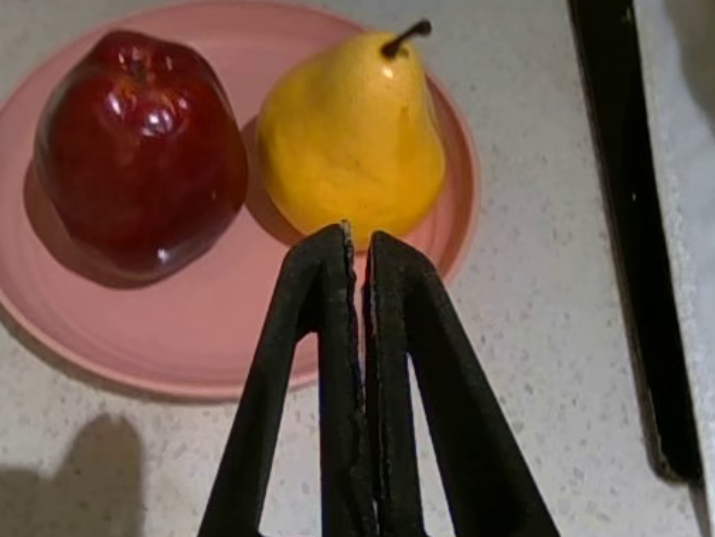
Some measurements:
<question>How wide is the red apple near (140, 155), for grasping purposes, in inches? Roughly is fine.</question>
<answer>3 in</answer>
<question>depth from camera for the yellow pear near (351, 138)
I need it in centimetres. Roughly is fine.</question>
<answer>31 cm</answer>
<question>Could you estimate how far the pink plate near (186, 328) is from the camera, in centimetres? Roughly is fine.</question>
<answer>35 cm</answer>
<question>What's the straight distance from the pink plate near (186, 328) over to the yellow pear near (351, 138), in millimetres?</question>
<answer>95 mm</answer>
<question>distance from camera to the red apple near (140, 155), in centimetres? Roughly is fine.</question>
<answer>30 cm</answer>
